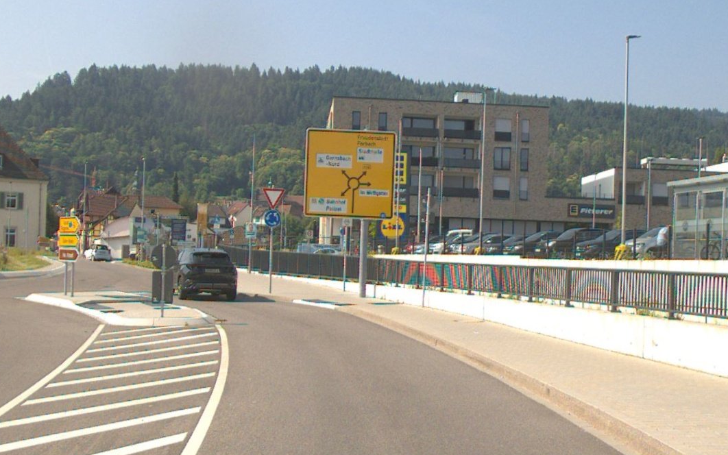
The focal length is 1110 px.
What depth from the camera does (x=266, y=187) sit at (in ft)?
131

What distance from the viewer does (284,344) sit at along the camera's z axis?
2100 cm

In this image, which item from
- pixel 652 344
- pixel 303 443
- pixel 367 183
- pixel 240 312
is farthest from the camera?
pixel 367 183

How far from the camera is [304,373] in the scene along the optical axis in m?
16.0

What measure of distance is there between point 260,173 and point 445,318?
1513 cm

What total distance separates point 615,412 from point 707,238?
2477 cm

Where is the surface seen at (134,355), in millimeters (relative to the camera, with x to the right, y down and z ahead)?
(-3787, 2016, 18342)

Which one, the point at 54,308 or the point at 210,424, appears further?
the point at 54,308

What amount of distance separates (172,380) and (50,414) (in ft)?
11.8

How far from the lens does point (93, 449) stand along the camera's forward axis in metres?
9.17

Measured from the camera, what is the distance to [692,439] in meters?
9.30

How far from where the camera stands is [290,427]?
34.8 feet

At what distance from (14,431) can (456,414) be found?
4.46m

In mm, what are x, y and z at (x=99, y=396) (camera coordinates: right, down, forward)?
(-3090, 1878, 12985)

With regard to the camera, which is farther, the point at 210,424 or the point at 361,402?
the point at 361,402

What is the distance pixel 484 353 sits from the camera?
18.1 meters

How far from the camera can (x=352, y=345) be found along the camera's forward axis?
21.0 m

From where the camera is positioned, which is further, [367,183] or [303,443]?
[367,183]

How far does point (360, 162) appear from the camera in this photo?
38510 mm

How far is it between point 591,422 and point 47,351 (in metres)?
11.2

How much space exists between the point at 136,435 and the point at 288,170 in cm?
3050

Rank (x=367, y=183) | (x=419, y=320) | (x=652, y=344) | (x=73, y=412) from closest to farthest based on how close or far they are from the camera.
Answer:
(x=73, y=412), (x=652, y=344), (x=419, y=320), (x=367, y=183)

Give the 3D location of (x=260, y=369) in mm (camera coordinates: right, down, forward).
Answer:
(-1538, 2010, 16410)
